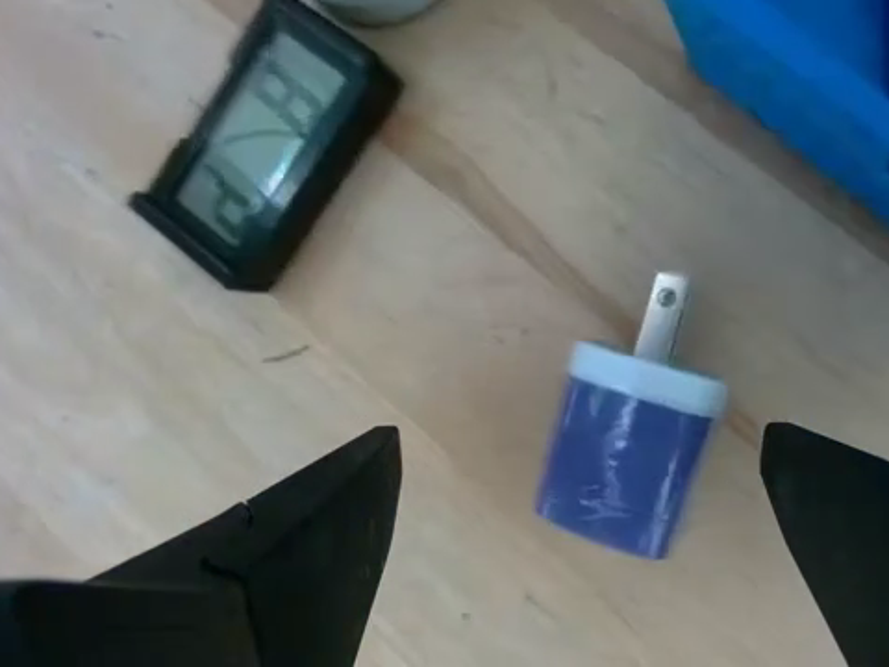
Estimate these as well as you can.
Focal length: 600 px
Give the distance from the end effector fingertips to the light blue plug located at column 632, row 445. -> 1.2cm.
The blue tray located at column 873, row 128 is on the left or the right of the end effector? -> Right.
